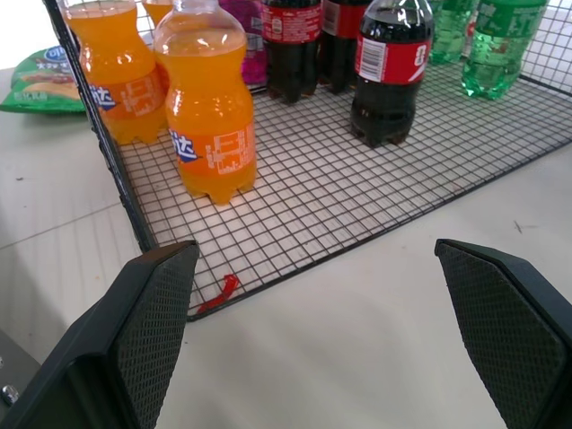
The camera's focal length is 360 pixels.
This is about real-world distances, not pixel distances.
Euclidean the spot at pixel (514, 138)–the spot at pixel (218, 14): 29.5cm
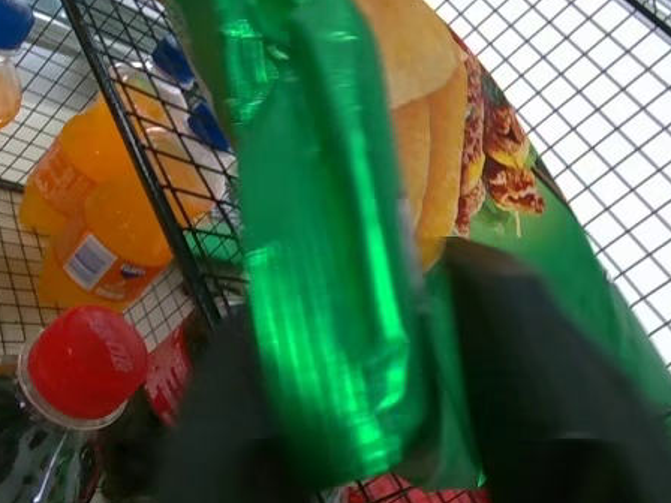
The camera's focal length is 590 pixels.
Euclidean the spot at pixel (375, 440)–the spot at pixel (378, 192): 2.7cm
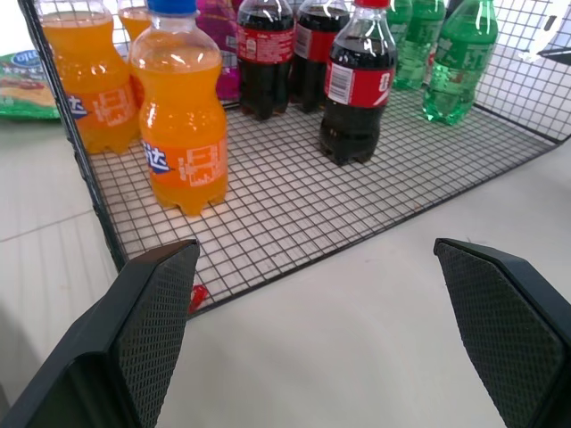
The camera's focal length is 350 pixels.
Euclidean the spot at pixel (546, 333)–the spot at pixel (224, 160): 23.8cm
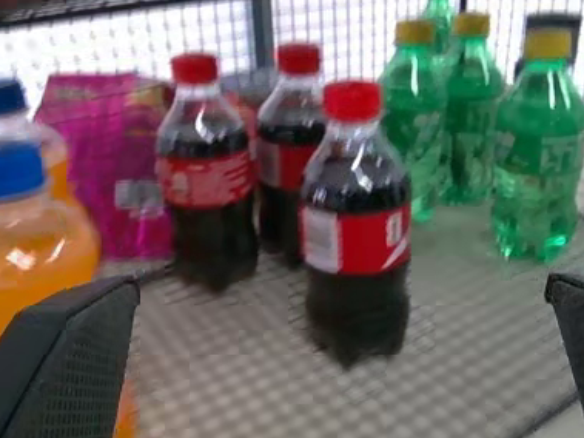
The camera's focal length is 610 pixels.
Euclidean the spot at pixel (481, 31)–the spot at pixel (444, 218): 15.6cm
